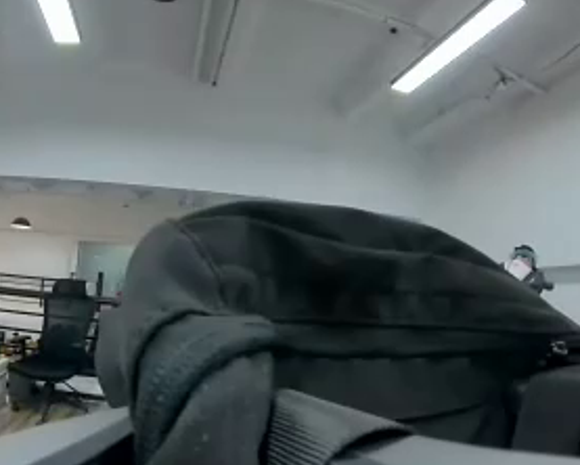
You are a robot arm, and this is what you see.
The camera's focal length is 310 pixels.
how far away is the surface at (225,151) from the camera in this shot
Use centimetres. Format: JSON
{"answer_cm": 335.9}

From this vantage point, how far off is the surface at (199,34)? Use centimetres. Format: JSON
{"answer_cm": 266.9}

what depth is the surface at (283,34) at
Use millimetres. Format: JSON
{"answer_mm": 2936}

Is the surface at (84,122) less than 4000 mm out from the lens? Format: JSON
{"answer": true}

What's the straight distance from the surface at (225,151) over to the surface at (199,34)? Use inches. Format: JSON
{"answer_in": 48.3}

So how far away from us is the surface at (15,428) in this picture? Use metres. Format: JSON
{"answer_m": 1.474}

